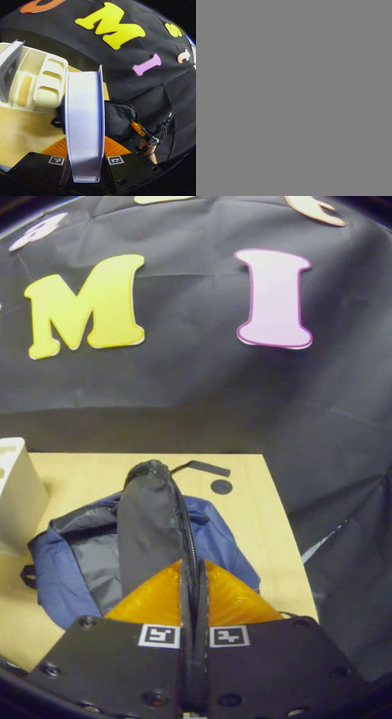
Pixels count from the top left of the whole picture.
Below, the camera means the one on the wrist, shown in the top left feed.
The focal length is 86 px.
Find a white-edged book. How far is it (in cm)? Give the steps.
Position in the image: (84, 119)
Edge pixels: (64, 124), (104, 124)
Size in pixels = 104 - 64 = 40 px
Actual size: about 4.1 cm
Depth = focal length * actual size / size in pixels = 86 * 4.1 / 40 = 8.8 cm
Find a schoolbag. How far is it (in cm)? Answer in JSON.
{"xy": [120, 119], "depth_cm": 39.4}
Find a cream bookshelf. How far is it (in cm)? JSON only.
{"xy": [41, 81], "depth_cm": 25.1}
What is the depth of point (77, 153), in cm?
7.8
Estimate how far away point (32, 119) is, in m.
0.307
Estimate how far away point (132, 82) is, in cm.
67.4
